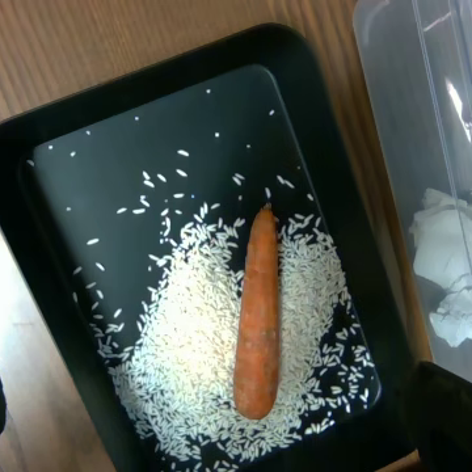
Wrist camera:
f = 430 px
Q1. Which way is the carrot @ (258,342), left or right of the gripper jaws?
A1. Right.

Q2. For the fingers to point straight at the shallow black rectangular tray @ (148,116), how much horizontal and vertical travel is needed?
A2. Left 3.0 cm, then up 2.5 cm.

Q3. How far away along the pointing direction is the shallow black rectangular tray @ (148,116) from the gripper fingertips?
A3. Roughly 19.1 cm.

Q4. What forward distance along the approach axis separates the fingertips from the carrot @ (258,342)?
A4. Roughly 13.1 cm.

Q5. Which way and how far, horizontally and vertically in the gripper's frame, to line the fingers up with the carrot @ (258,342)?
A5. Right 3.6 cm, then down 9.7 cm.

